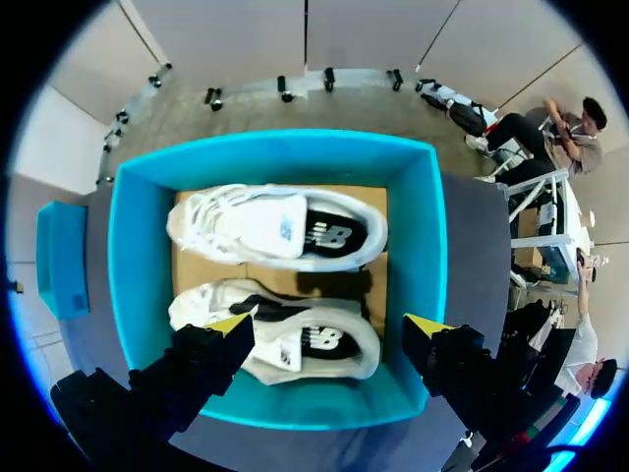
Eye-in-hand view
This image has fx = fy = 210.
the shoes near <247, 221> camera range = 0.18 m.
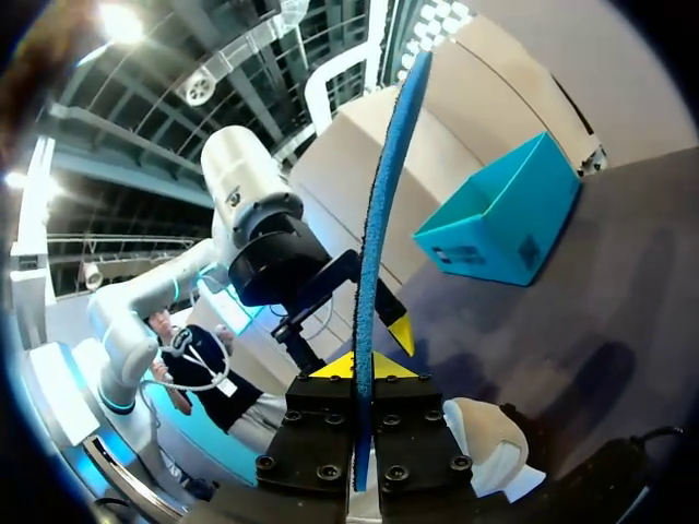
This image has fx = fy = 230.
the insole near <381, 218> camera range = 0.08 m.
